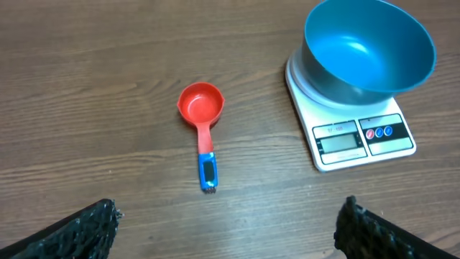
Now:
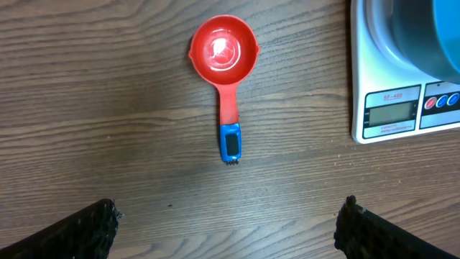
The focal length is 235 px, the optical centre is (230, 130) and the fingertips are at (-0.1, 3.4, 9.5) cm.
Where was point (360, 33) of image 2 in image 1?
[295, 91]
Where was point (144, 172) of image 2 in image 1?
[132, 201]
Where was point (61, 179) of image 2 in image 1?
[59, 208]
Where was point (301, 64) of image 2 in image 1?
[260, 116]
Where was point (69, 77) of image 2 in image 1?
[94, 129]
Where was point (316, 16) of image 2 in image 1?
[266, 89]
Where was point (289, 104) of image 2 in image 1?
[256, 144]
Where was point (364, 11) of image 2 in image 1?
[292, 78]
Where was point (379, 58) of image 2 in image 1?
[314, 104]
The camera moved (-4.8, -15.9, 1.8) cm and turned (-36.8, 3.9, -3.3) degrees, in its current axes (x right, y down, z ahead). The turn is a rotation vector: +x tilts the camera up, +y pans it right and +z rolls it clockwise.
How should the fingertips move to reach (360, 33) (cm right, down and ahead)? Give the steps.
Same point in image 1: (295, 91)
Lens distortion: small
Corrected for the turn = (295, 91) rotated by (36.8, -3.9, 3.3) degrees = (309, -106)
Parallax in y = -106 - 33 = -139 px
Pixels from centre = -106 - 130 = -236 px
Depth = (focal length * move down - pixels from centre * move ahead) / parallax = (235 * (-15.9) - (-236) * 1.8) / (-139) = (-3736.5 - (-424.8)) / (-139) = -3311.7 / (-139) = 23.8 cm
Right of the camera ~ 13.3 cm
Down from the camera ~ -10.0 cm
Offset = (right, down, depth) - fingertips = (13.3, -10.0, 23.8) - (-0.1, 3.4, 9.5) = (13.4, -13.4, 14.3) cm
Would the fingertips close on that exact spot? no
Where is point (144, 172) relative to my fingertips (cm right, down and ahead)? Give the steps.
Same point in image 1: (132, 201)
Lens distortion: small
Corrected for the turn = (132, 201) rotated by (36.8, -3.9, 3.3) degrees = (110, 37)
Parallax in y = 37 - 172 = -135 px
Pixels from centre = 37 - 130 = -93 px
Depth = (focal length * move down - pixels from centre * move ahead) / parallax = (235 * (-15.9) - (-93) * 1.8) / (-135) = (-3736.5 - (-167.4)) / (-135) = -3569.1 / (-135) = 26.4 cm
Right of the camera ~ -9.8 cm
Down from the camera ~ 4.8 cm
Offset = (right, down, depth) - fingertips = (-9.8, 4.8, 26.4) - (-0.1, 3.4, 9.5) = (-9.7, 1.4, 16.9) cm
Would the fingertips close on that exact spot? no
